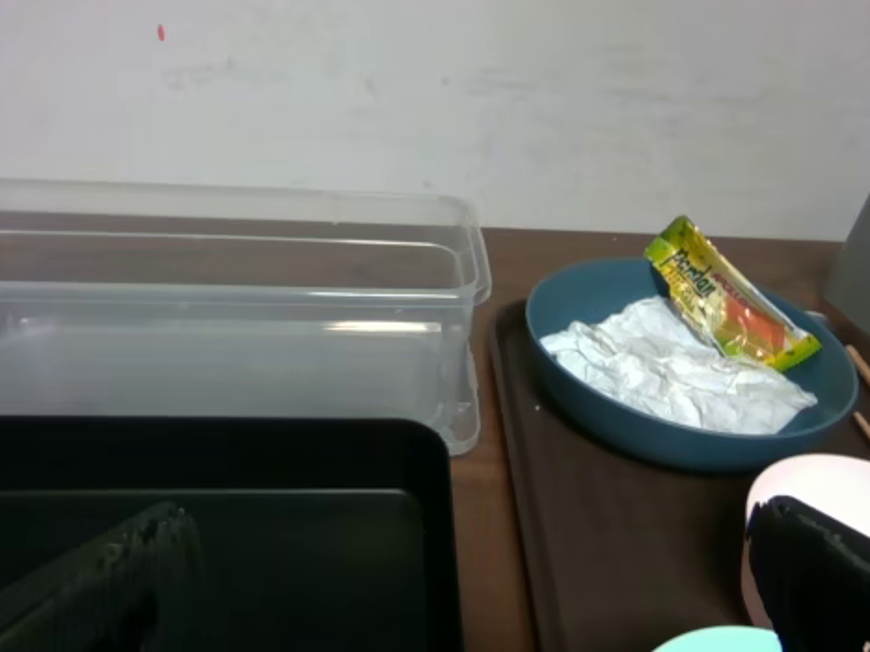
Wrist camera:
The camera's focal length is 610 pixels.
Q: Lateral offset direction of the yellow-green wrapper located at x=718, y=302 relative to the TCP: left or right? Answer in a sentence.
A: The lateral correction needed for the yellow-green wrapper located at x=718, y=302 is to the right.
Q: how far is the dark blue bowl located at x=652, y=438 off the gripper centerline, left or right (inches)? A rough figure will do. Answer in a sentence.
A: The horizontal offset in the image from the tool tip to the dark blue bowl located at x=652, y=438 is 4 inches to the right.
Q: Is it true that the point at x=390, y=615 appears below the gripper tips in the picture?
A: Yes.
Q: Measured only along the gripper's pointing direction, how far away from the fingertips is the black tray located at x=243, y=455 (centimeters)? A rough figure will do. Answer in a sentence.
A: The along-axis distance from the fingertips to the black tray located at x=243, y=455 works out to 17 centimeters.
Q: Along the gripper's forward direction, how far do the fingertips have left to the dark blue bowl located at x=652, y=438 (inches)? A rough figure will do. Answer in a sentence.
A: Along where the gripper points, the separation between its tips and the dark blue bowl located at x=652, y=438 is 8 inches.
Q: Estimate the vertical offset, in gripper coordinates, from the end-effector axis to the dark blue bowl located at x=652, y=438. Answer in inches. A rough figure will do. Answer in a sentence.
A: The TCP, moving up or down in the gripper's frame to center on the dark blue bowl located at x=652, y=438, needs to go 5 inches down.
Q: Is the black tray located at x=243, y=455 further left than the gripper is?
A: Yes
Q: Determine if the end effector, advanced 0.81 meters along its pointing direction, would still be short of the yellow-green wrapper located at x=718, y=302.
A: No
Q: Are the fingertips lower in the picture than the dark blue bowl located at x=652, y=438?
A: Yes.
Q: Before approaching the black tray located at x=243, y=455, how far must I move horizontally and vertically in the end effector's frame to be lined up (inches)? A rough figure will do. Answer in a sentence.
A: In the gripper's frame, pointing the fingers straight at the black tray located at x=243, y=455 calls for a shift of 4 inches to the left and 5 inches down.
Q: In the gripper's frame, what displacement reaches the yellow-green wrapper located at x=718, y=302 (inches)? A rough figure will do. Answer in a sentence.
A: The hand-frame displacement from the fingertips to the yellow-green wrapper located at x=718, y=302 is 7 inches to the right, 4 inches down and 13 inches forward.
